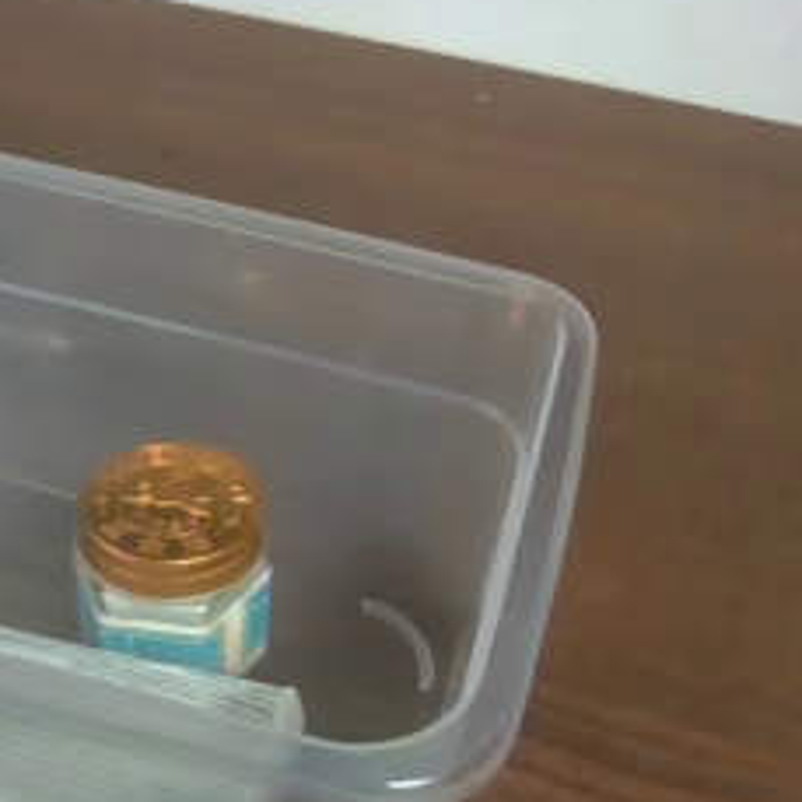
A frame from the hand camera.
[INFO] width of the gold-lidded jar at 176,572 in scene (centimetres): 3.9
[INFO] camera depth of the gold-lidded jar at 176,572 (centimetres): 23.3
